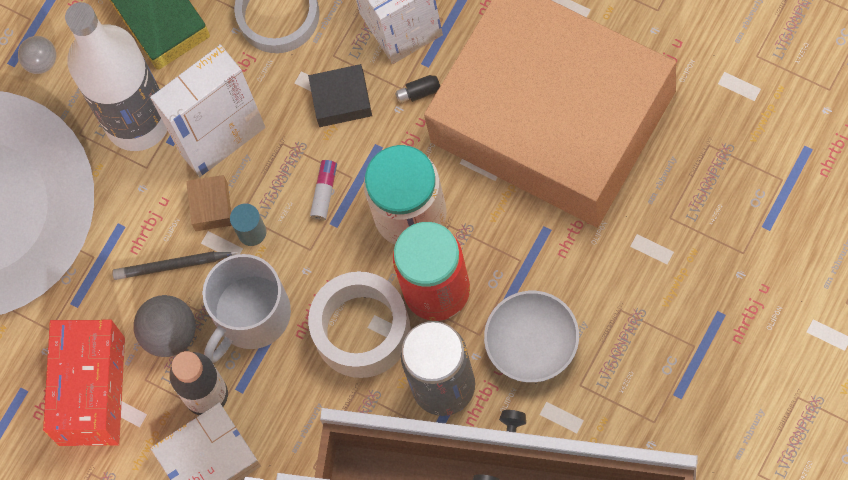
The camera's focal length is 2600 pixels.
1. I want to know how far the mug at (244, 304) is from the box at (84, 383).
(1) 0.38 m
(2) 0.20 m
(2)
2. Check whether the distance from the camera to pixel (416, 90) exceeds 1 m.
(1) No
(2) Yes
(2)
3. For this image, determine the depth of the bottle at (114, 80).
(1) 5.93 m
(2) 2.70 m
(2)
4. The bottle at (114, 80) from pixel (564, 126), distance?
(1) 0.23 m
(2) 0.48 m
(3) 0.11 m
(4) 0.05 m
(2)
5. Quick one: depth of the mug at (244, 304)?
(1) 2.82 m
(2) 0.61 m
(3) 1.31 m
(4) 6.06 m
(1)
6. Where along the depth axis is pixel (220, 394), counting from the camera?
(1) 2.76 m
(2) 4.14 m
(1)
